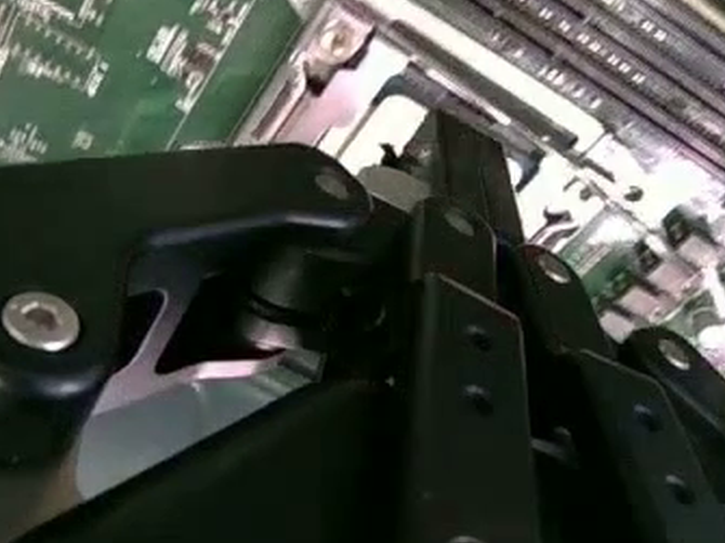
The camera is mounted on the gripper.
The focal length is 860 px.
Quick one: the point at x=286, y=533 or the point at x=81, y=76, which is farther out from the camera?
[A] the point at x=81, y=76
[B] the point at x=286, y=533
[A] the point at x=81, y=76
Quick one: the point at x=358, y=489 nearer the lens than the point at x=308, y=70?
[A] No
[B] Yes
[B] Yes
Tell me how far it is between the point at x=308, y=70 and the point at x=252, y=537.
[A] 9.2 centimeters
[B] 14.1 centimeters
[B] 14.1 centimeters
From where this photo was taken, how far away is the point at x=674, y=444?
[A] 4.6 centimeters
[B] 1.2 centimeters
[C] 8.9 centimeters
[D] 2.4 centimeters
[C] 8.9 centimeters
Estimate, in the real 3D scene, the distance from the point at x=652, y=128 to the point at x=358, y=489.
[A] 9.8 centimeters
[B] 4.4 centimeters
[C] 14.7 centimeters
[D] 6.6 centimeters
[C] 14.7 centimeters
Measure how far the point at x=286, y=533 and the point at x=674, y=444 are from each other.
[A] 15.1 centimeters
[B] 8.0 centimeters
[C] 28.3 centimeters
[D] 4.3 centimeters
[D] 4.3 centimeters
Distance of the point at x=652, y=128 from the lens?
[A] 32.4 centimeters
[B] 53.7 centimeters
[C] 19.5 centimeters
[C] 19.5 centimeters
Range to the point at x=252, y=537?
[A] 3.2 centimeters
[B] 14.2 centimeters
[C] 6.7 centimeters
[C] 6.7 centimeters
